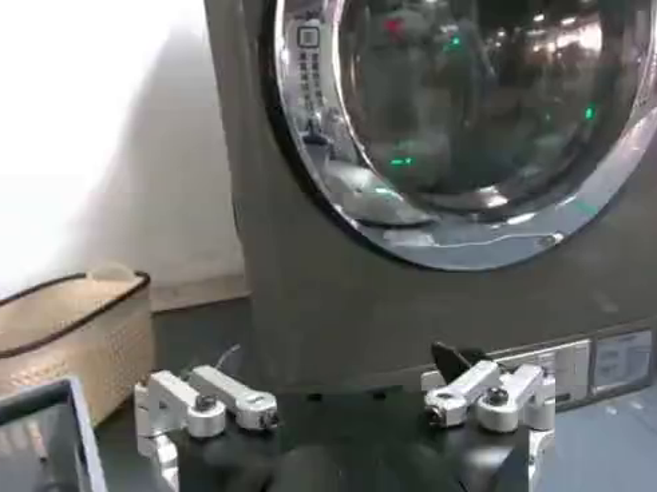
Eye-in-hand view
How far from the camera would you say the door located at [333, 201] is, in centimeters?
52.5 cm
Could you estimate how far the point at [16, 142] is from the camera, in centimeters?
124.9 cm
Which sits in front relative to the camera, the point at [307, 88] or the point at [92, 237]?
the point at [307, 88]
